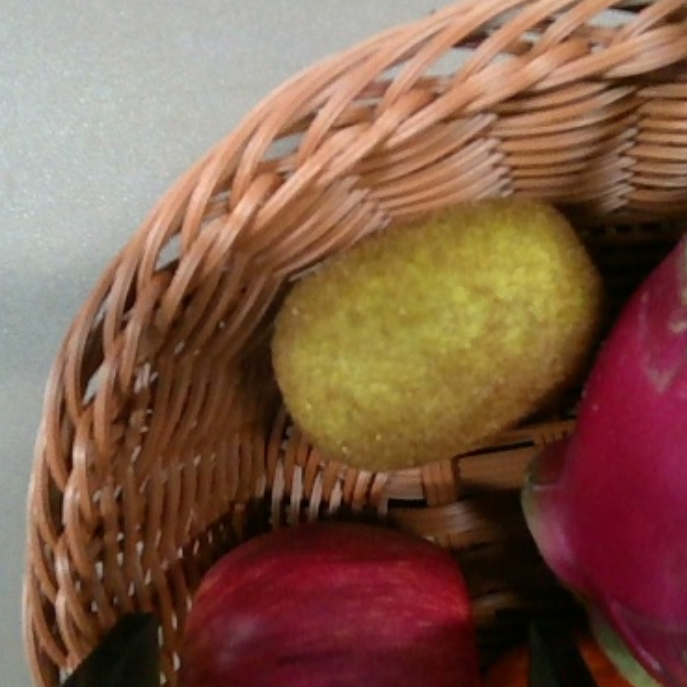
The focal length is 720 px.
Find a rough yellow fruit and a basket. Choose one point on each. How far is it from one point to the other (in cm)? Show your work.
Rough yellow fruit: pixel (434, 332), depth: about 13.1 cm
Basket: pixel (559, 88), depth: about 12.0 cm
Gap in the image plane: about 4.5 cm
Depth gap = 13.1 - 12.0 = 1.1 cm
Total distance = sqrt(gap in the image plane^2 + depth gap^2) = sqrt(4.5^2 + 1.1^2) = 4.6 cm
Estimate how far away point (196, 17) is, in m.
0.177
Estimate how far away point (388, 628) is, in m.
0.142
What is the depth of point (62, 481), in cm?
14.1
